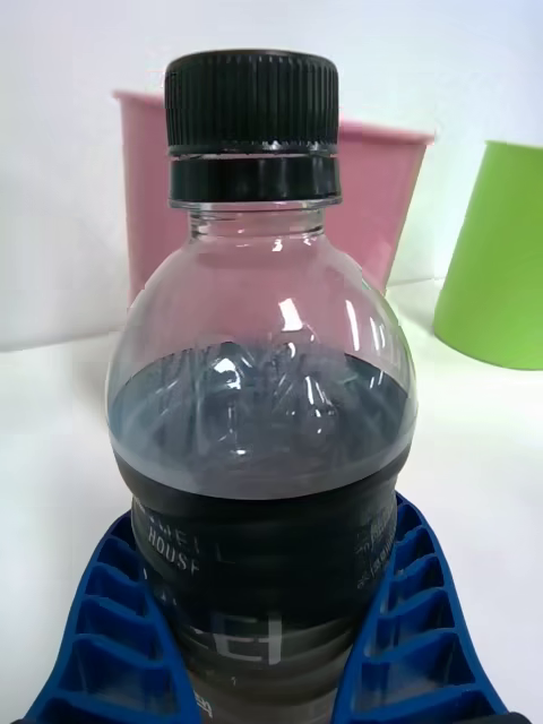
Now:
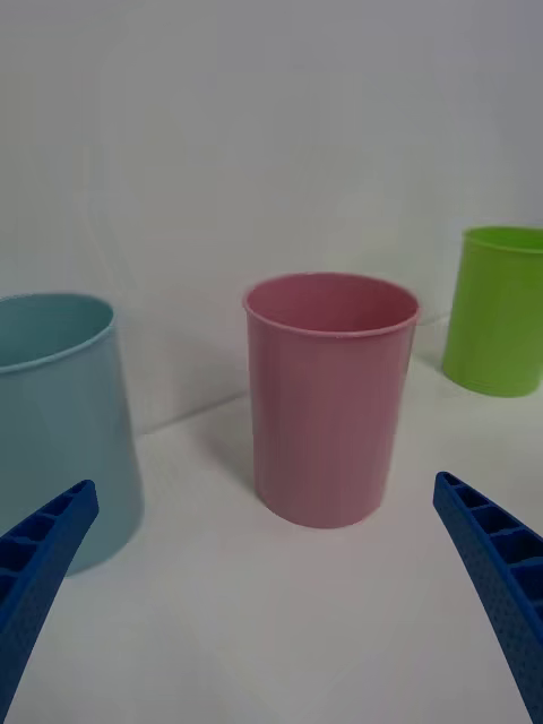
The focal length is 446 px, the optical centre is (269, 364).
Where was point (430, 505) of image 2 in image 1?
hidden
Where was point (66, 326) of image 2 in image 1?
out of view
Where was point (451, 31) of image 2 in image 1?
out of view
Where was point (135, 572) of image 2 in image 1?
out of view
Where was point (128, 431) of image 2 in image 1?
out of view
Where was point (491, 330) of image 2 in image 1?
[508, 276]
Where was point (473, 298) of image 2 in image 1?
[489, 229]
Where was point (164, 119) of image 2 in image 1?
out of view
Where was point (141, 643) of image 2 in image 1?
out of view
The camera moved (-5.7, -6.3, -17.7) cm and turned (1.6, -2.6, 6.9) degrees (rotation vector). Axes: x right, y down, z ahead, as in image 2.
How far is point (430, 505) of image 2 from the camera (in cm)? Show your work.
In image 1: hidden, so can't triangulate
Depth by eye: about 47.8 cm
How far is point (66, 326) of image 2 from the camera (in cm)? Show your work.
In image 1: out of view, so can't triangulate
Depth by eye: about 43.3 cm
